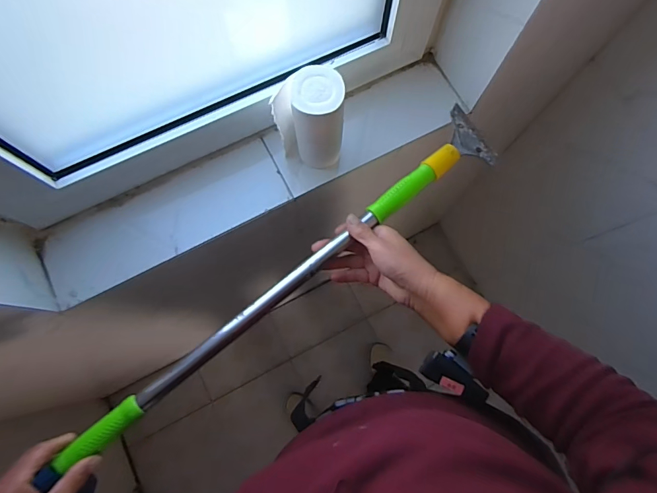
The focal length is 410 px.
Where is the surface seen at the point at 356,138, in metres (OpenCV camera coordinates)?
(0.056, -0.215, 0.801)

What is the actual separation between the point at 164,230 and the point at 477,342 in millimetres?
416

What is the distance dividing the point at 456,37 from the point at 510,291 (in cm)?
85.9

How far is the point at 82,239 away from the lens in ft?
1.82

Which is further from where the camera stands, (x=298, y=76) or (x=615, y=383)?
(x=298, y=76)

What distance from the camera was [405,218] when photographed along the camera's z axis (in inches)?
48.66

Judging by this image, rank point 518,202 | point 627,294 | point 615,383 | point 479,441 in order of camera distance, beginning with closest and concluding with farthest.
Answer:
point 479,441
point 615,383
point 627,294
point 518,202

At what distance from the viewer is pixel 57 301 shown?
1.778 ft

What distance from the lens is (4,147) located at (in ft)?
1.38

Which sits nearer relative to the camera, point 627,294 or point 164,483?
point 627,294

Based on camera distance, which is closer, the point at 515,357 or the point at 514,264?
the point at 515,357

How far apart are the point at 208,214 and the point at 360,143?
0.37m

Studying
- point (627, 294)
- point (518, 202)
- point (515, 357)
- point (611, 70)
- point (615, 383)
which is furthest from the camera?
point (518, 202)

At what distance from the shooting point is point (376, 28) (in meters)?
0.55

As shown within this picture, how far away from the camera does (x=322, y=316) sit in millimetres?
1427

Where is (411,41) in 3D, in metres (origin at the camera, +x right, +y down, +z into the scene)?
(0.116, -0.287, 0.559)

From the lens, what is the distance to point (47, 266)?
1.800ft

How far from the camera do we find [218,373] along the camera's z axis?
1267 millimetres

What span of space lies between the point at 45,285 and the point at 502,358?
562 mm

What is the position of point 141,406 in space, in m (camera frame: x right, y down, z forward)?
(-0.205, 0.175, 0.456)

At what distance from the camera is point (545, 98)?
737 millimetres

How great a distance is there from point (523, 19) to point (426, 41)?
0.17 meters

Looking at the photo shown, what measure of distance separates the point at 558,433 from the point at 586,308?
680mm
